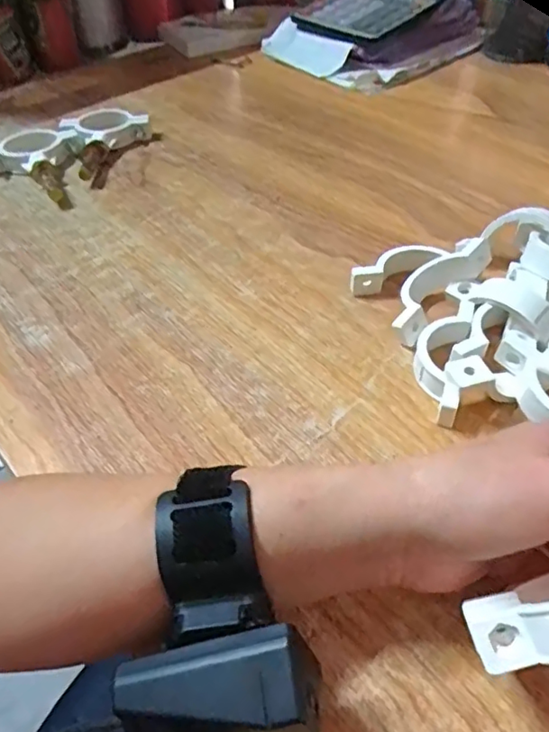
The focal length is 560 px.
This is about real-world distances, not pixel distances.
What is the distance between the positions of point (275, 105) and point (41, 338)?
401 mm

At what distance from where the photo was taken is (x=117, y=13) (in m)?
0.776

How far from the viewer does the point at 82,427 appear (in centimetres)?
31.7

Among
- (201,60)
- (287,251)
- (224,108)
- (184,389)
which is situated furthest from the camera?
(201,60)

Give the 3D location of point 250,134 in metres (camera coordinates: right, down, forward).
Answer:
(-0.025, -0.234, 0.569)

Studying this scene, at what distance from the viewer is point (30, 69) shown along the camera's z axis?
724 mm

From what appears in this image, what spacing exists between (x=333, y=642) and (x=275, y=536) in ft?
0.225

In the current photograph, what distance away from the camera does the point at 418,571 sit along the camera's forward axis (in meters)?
0.212

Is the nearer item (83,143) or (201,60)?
(83,143)

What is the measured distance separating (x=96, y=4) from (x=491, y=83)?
521mm

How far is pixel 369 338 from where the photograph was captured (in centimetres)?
36.3

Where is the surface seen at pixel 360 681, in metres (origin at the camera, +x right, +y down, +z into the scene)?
(0.034, 0.126, 0.226)

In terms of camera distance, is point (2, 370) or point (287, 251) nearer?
point (2, 370)

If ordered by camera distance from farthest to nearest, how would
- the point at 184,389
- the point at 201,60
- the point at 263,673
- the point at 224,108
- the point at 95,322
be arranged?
the point at 201,60
the point at 224,108
the point at 95,322
the point at 184,389
the point at 263,673

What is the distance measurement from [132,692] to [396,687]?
0.336ft

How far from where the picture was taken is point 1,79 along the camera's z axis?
72.4 cm

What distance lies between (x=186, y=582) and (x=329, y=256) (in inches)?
10.97

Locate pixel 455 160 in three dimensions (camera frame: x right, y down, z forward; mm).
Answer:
(171, -194, 535)

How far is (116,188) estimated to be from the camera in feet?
1.646

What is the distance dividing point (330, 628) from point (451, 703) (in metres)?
0.053

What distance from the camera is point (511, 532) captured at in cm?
19.0

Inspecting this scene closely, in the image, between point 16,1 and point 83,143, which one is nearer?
point 83,143

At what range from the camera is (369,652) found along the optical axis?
0.234m
